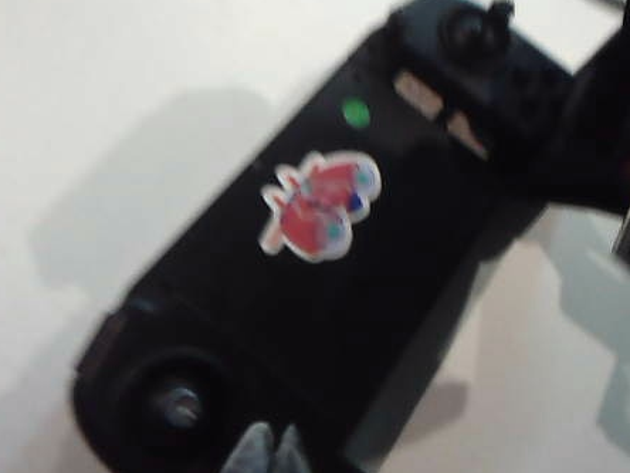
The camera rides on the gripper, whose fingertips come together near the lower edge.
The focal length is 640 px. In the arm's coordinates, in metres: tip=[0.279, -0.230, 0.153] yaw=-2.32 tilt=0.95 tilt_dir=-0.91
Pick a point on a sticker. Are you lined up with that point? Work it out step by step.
Sticker: pixel (318, 199)
Going straight down, the gripper lands at: (212, 472)
Offset right in the picture ≈ 0.026 m
Offset up in the picture ≈ 0.088 m
Picture right, in the arm's axes = (cos(yaw), sin(yaw)) = (cos(-2.32), sin(-2.32)) = (-0.681, -0.732)
Picture up, in the arm's axes = (-sin(yaw), cos(yaw)) = (0.732, -0.681)
Move = offset right × picture right + offset up × picture up = 0.026 × (-0.681, -0.732) + 0.088 × (0.732, -0.681) = (0.047, -0.079) m
Goal = tip + move = (0.279, -0.230) + (0.047, -0.079) = (0.326, -0.309) m
Length of the move = √(0.047² + (-0.079)²) = 0.092 m
Lined up (within 0.02 m)? 0.092 ≥ 0.02, so no
